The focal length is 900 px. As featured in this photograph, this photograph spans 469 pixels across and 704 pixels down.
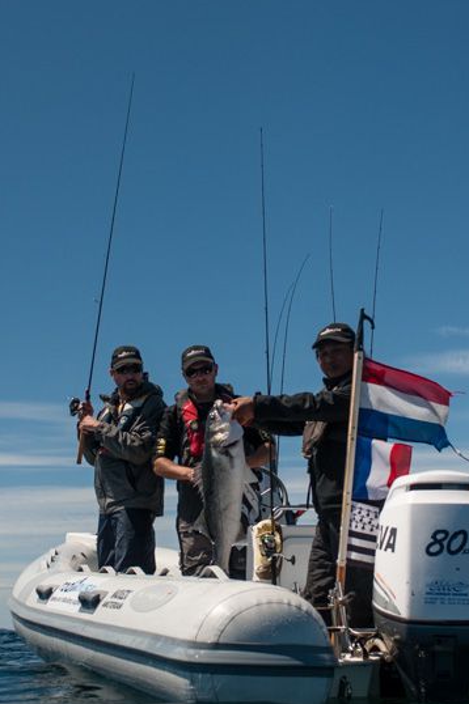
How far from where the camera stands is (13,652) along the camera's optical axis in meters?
13.6

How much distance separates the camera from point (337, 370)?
6.96m

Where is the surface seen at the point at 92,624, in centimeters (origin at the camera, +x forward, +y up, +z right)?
(704, -216, -112)

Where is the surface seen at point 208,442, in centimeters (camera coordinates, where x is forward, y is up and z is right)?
(692, -71, -20)

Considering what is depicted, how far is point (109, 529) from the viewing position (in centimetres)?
881

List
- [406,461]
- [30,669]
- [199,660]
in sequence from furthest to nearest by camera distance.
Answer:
[30,669] → [406,461] → [199,660]

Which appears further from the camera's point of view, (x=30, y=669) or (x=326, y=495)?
(x=30, y=669)

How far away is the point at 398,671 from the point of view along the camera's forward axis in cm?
556

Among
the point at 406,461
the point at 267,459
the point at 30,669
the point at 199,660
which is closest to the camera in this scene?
the point at 199,660

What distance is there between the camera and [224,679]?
5.26 metres

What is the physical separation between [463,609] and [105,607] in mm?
2900

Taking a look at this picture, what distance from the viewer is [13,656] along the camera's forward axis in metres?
12.5

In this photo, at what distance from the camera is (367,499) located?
6.35 meters

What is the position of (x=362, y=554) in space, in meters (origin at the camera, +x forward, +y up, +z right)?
(6.25, -1.42, 0.89)

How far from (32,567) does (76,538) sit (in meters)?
0.63

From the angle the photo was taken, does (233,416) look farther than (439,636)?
Yes

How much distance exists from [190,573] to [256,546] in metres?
0.66

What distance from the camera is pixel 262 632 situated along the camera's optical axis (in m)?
5.29

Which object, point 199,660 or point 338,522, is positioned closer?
point 199,660

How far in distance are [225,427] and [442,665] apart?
238 centimetres

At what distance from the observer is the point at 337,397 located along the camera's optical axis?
6.60m

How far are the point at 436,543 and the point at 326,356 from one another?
76.8 inches

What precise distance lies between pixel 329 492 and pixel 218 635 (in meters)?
1.77
